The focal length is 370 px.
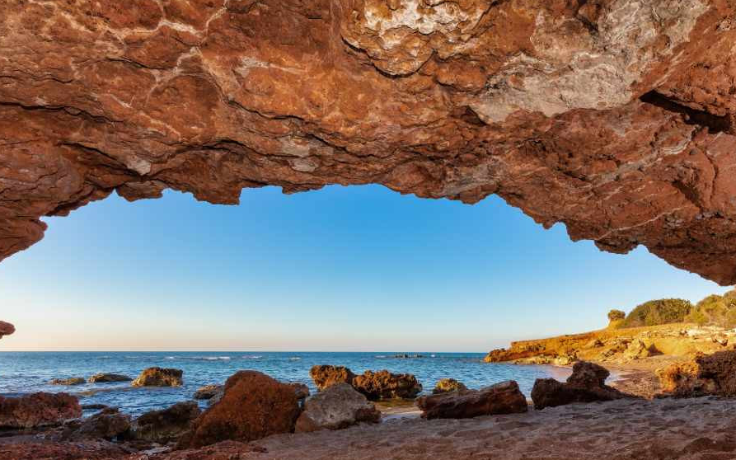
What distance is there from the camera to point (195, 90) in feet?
15.1

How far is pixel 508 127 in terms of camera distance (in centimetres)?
527

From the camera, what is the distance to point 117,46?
3.77m

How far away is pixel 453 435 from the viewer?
5539 millimetres

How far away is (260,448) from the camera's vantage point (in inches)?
204

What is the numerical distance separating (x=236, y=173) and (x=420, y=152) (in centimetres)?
309

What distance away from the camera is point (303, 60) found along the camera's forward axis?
13.5 feet

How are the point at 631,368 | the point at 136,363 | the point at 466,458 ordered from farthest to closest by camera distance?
the point at 136,363 > the point at 631,368 > the point at 466,458

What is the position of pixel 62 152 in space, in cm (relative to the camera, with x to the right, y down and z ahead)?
(-448, -112, 529)

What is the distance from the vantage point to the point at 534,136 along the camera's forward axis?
5.62 metres

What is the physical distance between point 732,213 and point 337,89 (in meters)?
7.00

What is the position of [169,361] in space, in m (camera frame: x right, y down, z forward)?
(-34.82, 22.98, 61.76)

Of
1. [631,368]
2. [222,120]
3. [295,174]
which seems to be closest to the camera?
[222,120]

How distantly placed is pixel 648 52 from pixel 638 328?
55.6 m

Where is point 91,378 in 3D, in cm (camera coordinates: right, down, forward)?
(-2135, 1144, 2689)

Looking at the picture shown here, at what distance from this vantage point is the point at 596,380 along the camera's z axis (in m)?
10.4

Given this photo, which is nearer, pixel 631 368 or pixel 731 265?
pixel 731 265

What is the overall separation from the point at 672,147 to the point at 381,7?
494 cm

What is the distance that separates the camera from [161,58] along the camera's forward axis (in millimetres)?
4005

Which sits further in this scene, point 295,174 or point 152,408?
point 152,408

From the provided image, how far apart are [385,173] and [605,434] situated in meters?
4.94

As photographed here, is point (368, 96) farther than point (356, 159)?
No

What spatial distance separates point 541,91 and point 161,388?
78.2 feet
